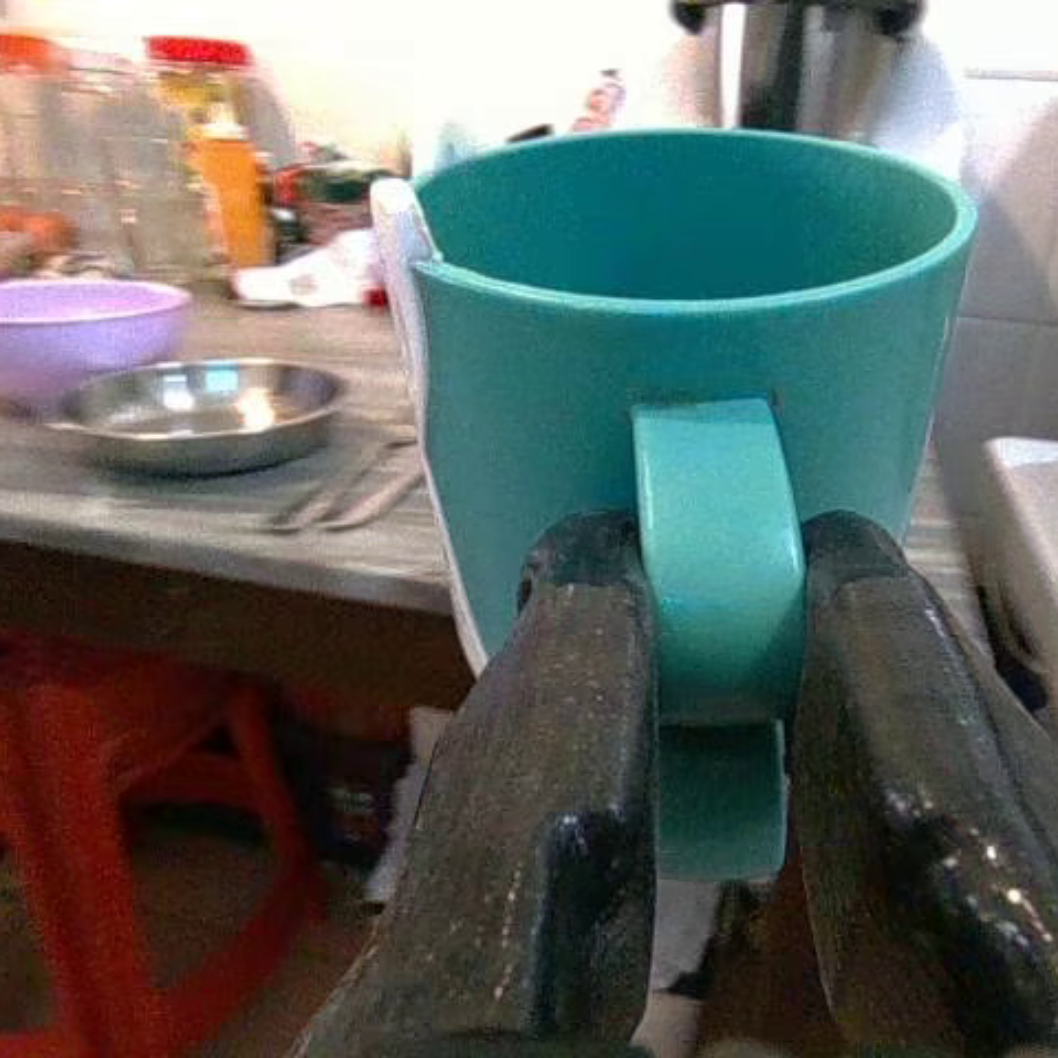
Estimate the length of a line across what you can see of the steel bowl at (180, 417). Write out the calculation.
Actual size ≈ 15.1 cm
Edges: (56, 417), (331, 417)
Apparent size = 331 - 56 = 275 px
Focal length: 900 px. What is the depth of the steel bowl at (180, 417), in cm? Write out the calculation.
Depth = focal length · actual size / apparent size = 900 · 15.1 / 275 = 49.4 cm
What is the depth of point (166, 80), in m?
0.98
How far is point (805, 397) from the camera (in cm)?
9.4
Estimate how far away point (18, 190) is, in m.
1.03
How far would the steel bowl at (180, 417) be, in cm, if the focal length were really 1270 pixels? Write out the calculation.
Depth = focal length · actual size / apparent size = 1270 · 15.1 / 275 = 69.7 cm
